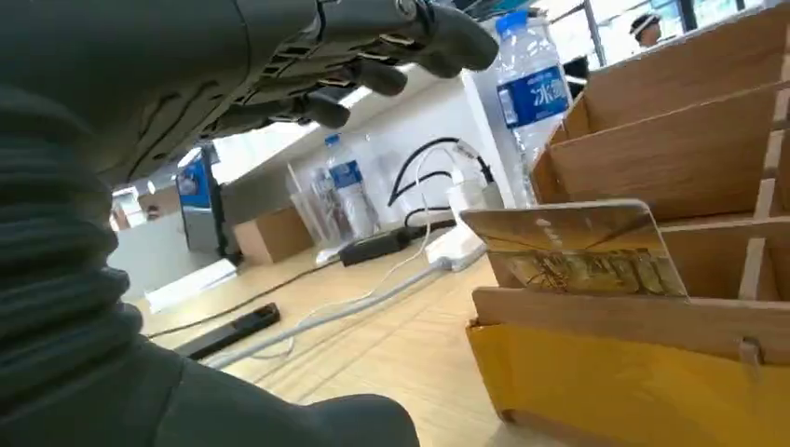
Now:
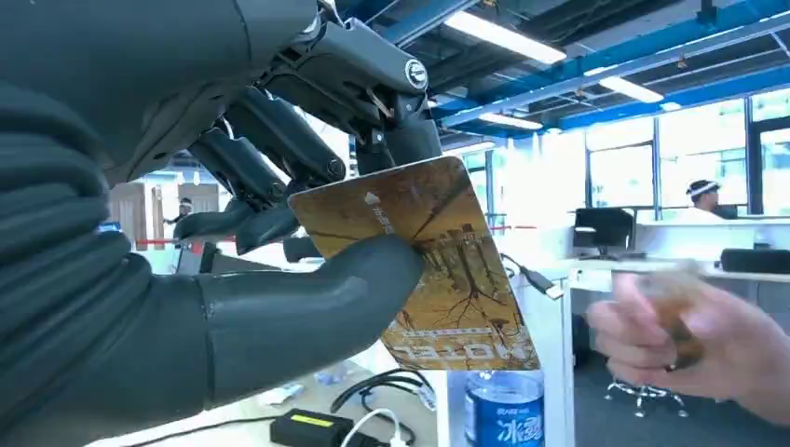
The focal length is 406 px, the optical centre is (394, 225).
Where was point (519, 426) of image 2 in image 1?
[547, 89]
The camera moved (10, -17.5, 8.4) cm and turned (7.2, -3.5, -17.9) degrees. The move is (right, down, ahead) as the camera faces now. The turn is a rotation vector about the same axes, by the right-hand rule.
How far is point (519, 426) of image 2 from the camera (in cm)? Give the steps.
Match in image 1: (547, 89)
Lens distortion: small
With the camera's turn undone = (547, 89) rotated by (-7.2, 3.5, 17.9) degrees = (598, 197)
Disparity in y = 197 − 426 = -229 px
Pixels from centre = 197 − 225 = -28 px
Depth = (focal length × move down − pixels from centre × move ahead) ÷ disparity = (406 × (-17.5) − (-28) × 8.4) ÷ (-229) = (-7105 − (-235.2)) ÷ (-229) = -6869.8 ÷ (-229) = 30.0 cm
